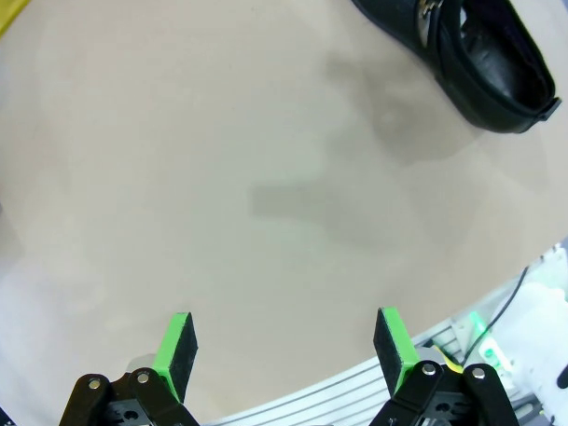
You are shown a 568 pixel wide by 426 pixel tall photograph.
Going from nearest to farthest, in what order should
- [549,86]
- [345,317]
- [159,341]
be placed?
[549,86] → [345,317] → [159,341]

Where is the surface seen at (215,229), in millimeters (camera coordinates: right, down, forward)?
(-67, 16, 327)

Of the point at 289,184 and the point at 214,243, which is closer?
the point at 289,184

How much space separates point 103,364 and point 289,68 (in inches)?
17.08

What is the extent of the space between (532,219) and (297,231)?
0.258m

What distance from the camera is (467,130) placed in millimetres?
284

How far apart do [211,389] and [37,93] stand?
1.377 feet

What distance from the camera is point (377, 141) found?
29.5 cm

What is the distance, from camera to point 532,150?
0.281 meters

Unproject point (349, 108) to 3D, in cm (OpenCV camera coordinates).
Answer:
(5.8, -9.3, 29.0)

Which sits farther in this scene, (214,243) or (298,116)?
(214,243)

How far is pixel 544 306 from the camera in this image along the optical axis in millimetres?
392

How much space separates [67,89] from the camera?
30.2 centimetres

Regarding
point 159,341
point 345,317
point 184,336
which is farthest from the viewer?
point 159,341

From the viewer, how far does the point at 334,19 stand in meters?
0.270

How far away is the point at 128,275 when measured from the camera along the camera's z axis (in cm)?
34.8

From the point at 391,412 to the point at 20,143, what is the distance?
0.450 m

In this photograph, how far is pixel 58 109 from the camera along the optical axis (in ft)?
1.009

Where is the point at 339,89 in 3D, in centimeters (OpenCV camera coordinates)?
(5.0, -11.1, 28.6)

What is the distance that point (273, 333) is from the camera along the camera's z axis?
1.151 feet

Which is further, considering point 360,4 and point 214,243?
point 214,243

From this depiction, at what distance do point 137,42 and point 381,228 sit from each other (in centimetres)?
30.4

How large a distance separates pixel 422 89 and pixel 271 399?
385 millimetres
